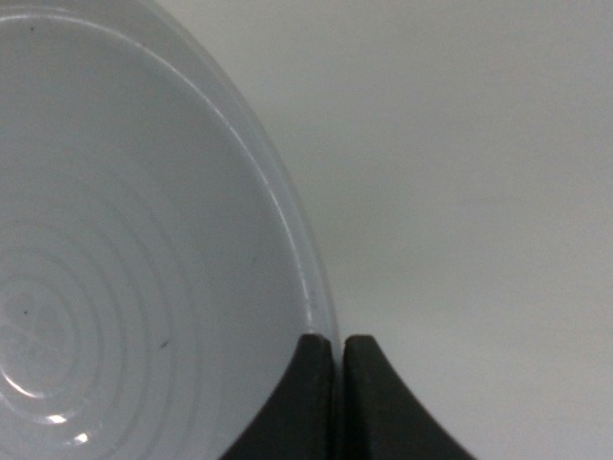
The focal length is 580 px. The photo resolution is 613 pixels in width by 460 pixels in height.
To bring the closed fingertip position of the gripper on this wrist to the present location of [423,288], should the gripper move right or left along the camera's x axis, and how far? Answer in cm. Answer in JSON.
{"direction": "right", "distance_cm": 3.6}

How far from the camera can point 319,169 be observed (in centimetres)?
21.6

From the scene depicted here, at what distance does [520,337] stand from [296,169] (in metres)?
0.099

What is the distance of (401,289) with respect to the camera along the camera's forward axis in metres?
0.208

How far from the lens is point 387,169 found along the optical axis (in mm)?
209

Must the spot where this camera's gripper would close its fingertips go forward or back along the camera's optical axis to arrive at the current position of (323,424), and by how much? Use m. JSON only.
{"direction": "back", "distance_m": 0.034}

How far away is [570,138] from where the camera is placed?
18.9 centimetres

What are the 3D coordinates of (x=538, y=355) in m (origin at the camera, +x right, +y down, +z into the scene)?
(0.077, 0.042, 0.195)

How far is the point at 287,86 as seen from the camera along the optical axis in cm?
21.9

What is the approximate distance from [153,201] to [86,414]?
54mm

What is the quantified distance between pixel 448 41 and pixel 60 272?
147 millimetres

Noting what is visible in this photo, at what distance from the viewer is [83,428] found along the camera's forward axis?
135 millimetres

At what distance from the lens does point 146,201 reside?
126 millimetres

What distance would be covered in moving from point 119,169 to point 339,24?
11.9 centimetres

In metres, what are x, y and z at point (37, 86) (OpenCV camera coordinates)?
(-0.061, -0.033, 0.131)

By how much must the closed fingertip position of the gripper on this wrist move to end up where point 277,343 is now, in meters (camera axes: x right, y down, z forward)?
(-0.011, -0.009, 0.004)

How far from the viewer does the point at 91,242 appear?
0.131m

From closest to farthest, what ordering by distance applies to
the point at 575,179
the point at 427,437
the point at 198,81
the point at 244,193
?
the point at 427,437 → the point at 244,193 → the point at 575,179 → the point at 198,81

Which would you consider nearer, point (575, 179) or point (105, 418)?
point (105, 418)

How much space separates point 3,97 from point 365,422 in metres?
0.110

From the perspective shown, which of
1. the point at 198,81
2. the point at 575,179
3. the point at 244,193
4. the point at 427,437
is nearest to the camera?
the point at 427,437

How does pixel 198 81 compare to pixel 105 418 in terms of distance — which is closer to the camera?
pixel 105 418

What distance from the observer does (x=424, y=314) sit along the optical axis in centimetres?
20.6

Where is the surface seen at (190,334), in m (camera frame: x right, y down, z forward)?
(-0.025, 0.023, 0.126)

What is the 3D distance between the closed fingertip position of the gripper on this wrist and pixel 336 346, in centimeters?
9.5

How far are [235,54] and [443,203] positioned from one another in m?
0.099

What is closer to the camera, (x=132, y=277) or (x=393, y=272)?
(x=132, y=277)
